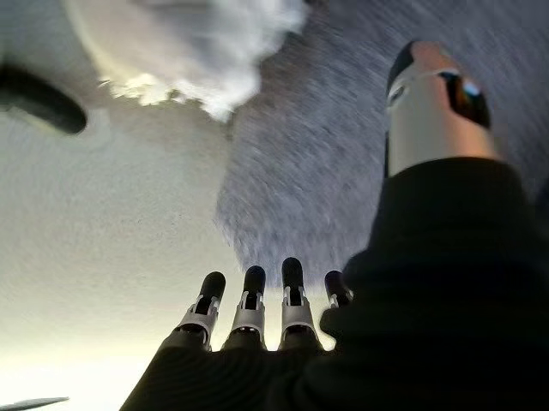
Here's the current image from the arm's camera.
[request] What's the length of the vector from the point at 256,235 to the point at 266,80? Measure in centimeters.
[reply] Around 13.3 cm.
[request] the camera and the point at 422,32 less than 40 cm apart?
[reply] Yep.
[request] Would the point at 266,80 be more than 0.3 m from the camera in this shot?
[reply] Nope.
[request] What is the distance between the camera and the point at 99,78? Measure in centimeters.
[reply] Around 41.6 cm.
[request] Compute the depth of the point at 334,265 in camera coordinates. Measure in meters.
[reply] Around 0.257 m.
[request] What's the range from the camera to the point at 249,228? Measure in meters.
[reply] Around 0.253 m.
